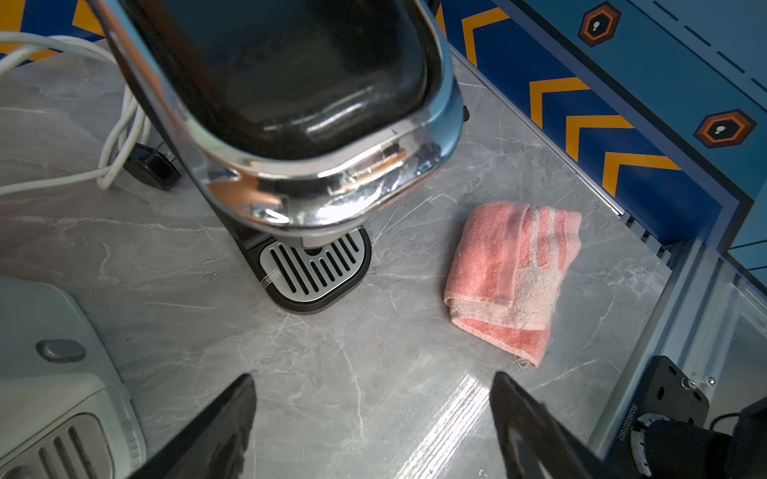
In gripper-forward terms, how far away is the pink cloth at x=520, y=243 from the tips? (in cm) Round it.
about 18 cm
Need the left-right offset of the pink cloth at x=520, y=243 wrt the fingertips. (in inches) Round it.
right by 6 in
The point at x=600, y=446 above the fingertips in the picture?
no
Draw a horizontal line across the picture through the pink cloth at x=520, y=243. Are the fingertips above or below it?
below
